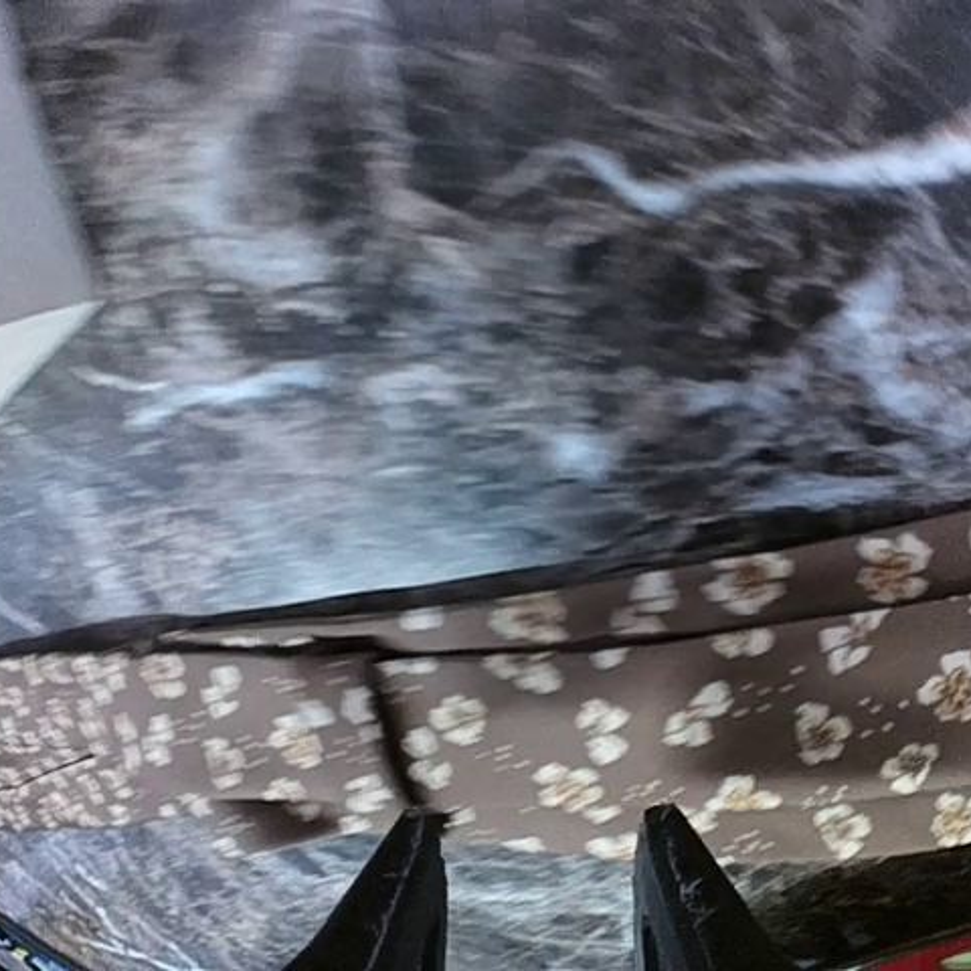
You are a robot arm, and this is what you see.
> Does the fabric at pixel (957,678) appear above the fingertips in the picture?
yes
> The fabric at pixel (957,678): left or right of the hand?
right
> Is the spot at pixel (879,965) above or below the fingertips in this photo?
below
